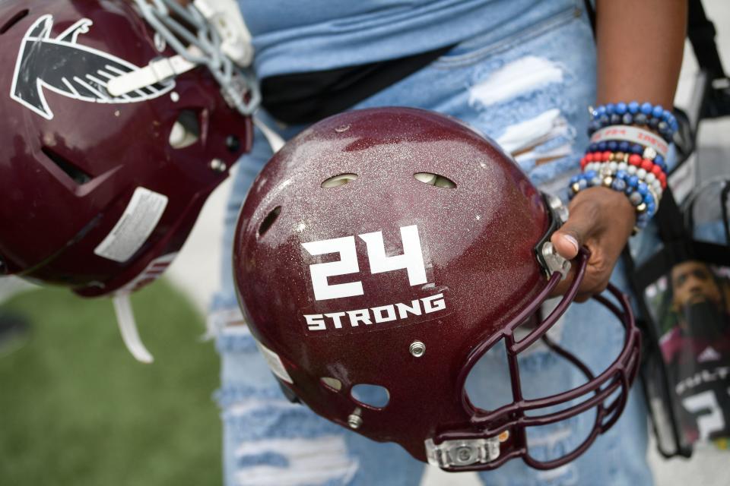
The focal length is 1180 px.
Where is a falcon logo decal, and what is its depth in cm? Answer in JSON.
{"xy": [69, 70], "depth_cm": 96.5}
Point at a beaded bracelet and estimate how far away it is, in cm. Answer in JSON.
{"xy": [634, 118], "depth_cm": 89.6}
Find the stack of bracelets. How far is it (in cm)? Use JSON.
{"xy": [628, 154], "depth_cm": 89.6}
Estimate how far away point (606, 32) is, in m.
0.920
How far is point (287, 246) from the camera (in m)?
0.874
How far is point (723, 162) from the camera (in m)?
1.171
